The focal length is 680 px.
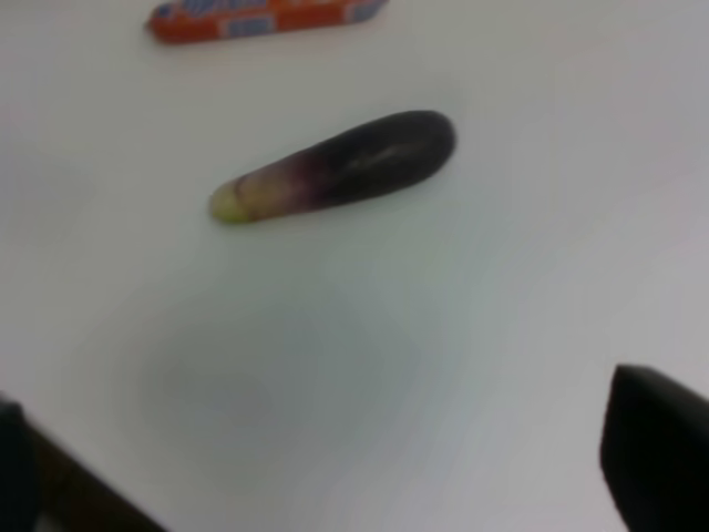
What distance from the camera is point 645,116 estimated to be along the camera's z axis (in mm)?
434

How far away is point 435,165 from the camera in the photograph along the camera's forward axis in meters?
0.41

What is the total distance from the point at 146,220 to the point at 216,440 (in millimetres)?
146

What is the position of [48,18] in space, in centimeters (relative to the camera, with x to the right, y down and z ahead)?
(-22.6, -18.9, 49.5)

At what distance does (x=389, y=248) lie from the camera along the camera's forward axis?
1.323ft

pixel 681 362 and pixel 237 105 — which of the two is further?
pixel 237 105

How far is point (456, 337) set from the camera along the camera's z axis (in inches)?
14.87

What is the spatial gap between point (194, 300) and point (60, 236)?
9.7 cm

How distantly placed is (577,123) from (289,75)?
0.19 m

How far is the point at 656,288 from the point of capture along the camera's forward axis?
1.262ft

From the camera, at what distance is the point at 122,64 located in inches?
18.63

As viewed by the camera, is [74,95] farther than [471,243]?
Yes

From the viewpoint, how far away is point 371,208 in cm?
41.5

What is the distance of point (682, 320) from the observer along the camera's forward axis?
376mm

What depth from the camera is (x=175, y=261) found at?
1.335 ft

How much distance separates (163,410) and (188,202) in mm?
131

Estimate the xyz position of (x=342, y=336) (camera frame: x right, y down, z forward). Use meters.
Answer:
(-0.011, 0.031, 0.381)

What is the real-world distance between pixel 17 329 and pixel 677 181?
1.306ft

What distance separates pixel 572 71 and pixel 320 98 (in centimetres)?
16.7

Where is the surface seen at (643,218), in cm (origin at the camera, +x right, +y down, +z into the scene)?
(16.6, -3.6, 40.4)

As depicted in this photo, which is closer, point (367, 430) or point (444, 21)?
point (367, 430)
